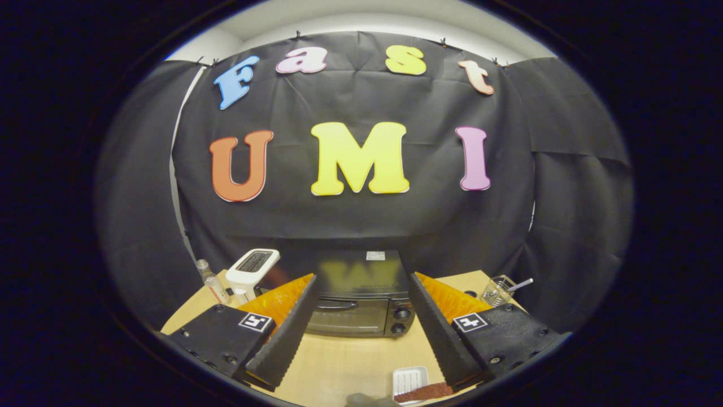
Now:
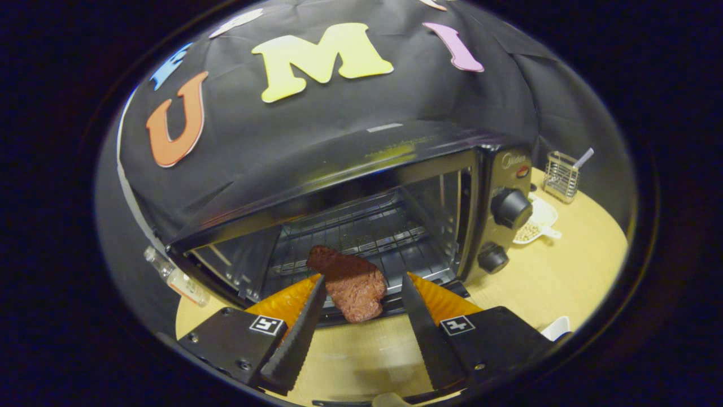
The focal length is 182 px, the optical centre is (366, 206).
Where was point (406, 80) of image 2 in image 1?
[415, 201]
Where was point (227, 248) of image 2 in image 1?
hidden
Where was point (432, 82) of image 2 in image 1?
[436, 203]
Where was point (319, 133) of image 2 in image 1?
[342, 230]
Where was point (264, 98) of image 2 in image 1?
[312, 190]
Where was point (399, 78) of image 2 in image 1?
[410, 198]
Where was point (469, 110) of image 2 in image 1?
[458, 227]
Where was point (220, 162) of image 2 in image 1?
[267, 221]
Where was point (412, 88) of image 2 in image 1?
[417, 208]
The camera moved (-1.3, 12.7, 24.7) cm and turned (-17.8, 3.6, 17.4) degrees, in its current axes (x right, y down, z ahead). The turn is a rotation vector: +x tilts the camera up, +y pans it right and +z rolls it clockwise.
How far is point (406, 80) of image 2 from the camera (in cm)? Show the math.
Match in image 1: (415, 201)
Lens distortion: too large to triangulate
Depth by eye ≈ 36.9 cm
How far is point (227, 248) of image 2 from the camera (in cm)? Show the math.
Match in image 1: hidden, so can't triangulate
Depth by eye ≈ 16.1 cm
